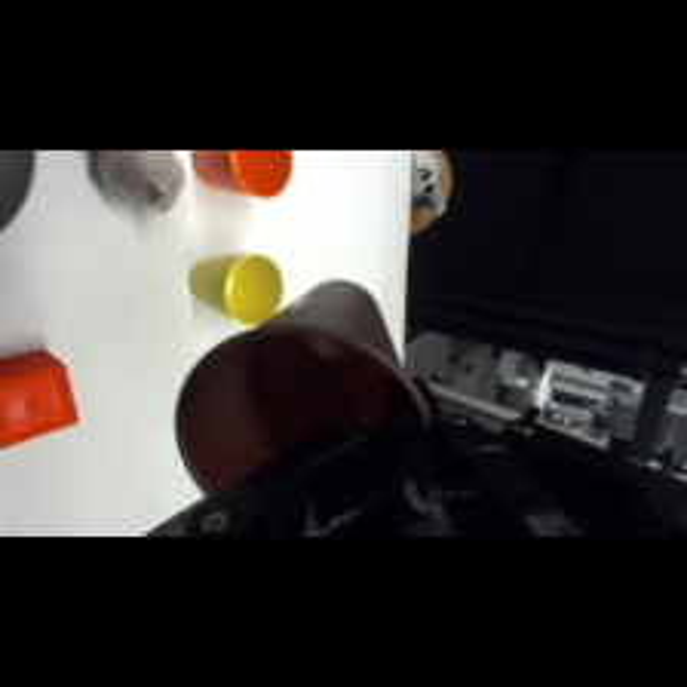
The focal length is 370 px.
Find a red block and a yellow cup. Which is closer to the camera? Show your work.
Red block: pixel (38, 400), depth ~ 30.2 cm
Yellow cup: pixel (249, 289), depth ~ 46.3 cm
Comparison: 30.2 < 46.3
Answer: red block
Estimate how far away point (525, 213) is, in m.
0.814
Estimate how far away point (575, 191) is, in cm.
76.0
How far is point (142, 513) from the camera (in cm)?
44.7
